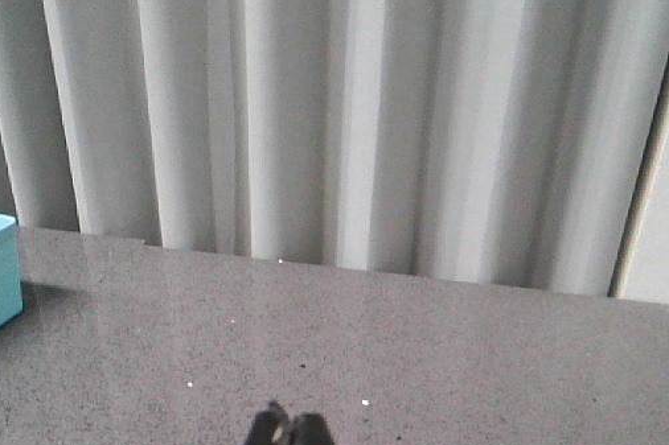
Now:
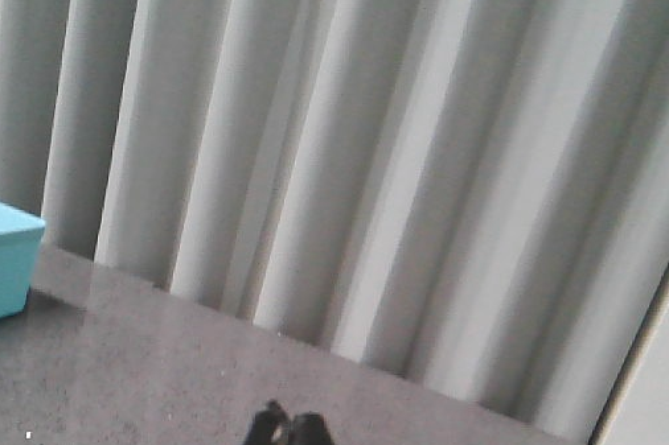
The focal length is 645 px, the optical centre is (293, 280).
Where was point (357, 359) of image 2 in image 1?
[364, 266]
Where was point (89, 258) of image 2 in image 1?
[75, 230]
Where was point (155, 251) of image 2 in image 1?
[136, 207]
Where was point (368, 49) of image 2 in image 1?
out of view
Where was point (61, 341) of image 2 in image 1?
[68, 332]
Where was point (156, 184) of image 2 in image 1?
[116, 139]
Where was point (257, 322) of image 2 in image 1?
[256, 255]
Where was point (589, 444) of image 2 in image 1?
[609, 294]
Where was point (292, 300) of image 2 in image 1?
[285, 224]
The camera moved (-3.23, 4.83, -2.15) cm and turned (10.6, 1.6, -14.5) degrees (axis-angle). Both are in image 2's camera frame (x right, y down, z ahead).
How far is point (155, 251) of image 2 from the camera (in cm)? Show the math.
Same point in image 1: (136, 207)
Lens distortion: small
With the camera's turn undone = (136, 207) rotated by (-10.6, -1.6, 14.5) degrees = (127, 286)
Parallax in y = 286 − 251 = 35 px
Pixels from centre = 286 − 280 = 6 px
Depth = (focal length × move down − pixels from centre × move ahead) / parallax = (645 × 4.83 − 6 × (-2.15)) / 35 = (3115.35 − (-12.9)) / 35 = 3128.25 / 35 = 89.4 cm
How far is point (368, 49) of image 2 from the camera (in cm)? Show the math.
Same point in image 1: out of view, so can't triangulate
Estimated depth ≈ 70.9 cm
